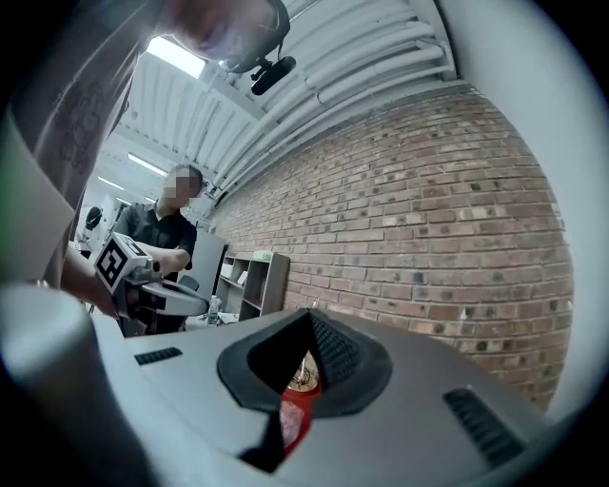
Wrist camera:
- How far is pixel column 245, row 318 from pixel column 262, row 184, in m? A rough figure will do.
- 1.54 m.
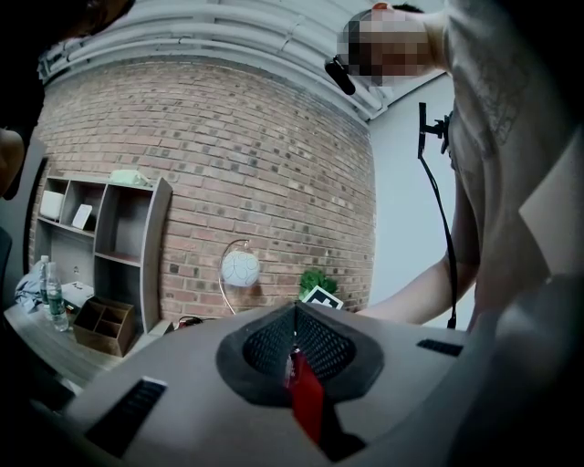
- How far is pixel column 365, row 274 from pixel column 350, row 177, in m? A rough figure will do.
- 0.79 m.
